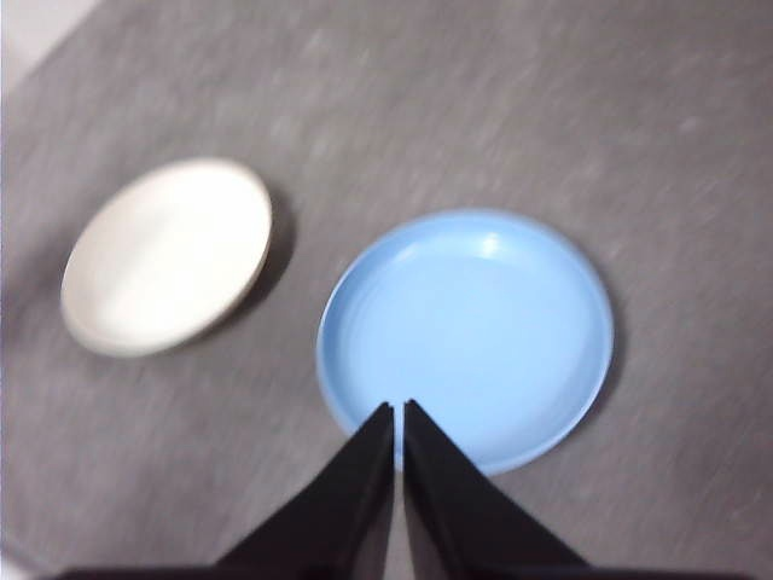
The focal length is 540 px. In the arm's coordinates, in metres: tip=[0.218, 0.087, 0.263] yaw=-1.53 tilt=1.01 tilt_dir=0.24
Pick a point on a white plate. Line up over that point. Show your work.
White plate: pixel (168, 254)
Going straight down, the gripper lands at: (516, 571)
Gap right in the image ≈ -0.280 m
Gap up in the image ≈ 0.265 m
Image right, in the arm's axes = (cos(yaw), sin(yaw)) = (cos(-1.53), sin(-1.53)) = (0.041, -0.999)
Image up, in the arm's axes = (-sin(yaw), cos(yaw)) = (0.999, 0.041)
Move = gap right × image right + gap up × image up = -0.280 × (0.041, -0.999) + 0.265 × (0.999, 0.041) = (0.253, 0.291) m
New position = tip + move = (0.218, 0.087) + (0.253, 0.291) = (0.471, 0.378) m
Length of the move = √(0.253² + 0.291²) = 0.386 m
Lined up already (within 0.02 m)? 0.386 ≥ 0.02, so no
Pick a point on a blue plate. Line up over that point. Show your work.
Blue plate: pixel (465, 337)
Going straight down, the gripper lands at: (516, 571)
Gap right in the image ≈ -0.017 m
Gap up in the image ≈ 0.149 m
Image right, in the arm's axes = (cos(yaw), sin(yaw)) = (cos(-1.53), sin(-1.53)) = (0.041, -0.999)
Image up, in the arm's axes = (-sin(yaw), cos(yaw)) = (0.999, 0.041)
Move = gap right × image right + gap up × image up = -0.017 × (0.041, -0.999) + 0.149 × (0.999, 0.041) = (0.148, 0.023) m
New position = tip + move = (0.218, 0.087) + (0.148, 0.023) = (0.366, 0.110) m
Length of the move = √(0.148² + 0.023²) = 0.150 m
Lined up already (within 0.02 m)? 0.150 ≥ 0.02, so no
